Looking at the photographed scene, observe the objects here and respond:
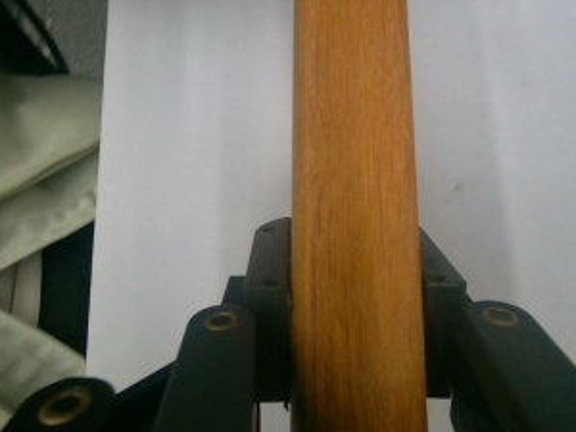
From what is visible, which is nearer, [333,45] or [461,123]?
[333,45]

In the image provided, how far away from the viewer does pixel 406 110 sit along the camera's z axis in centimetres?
8.2

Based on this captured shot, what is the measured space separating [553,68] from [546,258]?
97mm

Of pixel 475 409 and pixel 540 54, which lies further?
pixel 540 54

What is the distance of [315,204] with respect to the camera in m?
0.078

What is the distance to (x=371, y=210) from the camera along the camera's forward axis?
3.04 inches

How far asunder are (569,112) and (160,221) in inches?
8.70

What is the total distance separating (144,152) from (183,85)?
0.046m

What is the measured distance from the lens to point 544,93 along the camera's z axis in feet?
0.674

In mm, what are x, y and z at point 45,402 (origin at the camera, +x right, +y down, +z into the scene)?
(-34, 26, 58)

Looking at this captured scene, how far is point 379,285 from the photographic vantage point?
74 millimetres

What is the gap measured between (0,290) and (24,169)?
0.086 metres

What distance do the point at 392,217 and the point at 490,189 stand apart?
0.150m

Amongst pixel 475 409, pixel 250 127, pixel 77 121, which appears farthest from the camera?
pixel 77 121

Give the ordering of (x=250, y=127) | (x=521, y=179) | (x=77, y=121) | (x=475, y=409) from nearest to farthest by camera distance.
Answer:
(x=475, y=409) → (x=521, y=179) → (x=250, y=127) → (x=77, y=121)

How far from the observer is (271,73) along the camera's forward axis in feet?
0.785

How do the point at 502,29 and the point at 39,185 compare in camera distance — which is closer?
the point at 502,29

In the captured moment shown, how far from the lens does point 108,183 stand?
25.1 centimetres

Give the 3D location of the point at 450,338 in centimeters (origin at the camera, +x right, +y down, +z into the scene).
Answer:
(3.0, 2.2, 7.5)

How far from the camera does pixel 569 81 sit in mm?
204

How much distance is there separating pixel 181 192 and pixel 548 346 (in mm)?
206

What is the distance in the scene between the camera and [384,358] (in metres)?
0.071

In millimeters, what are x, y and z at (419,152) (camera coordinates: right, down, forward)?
(68, -33, 214)
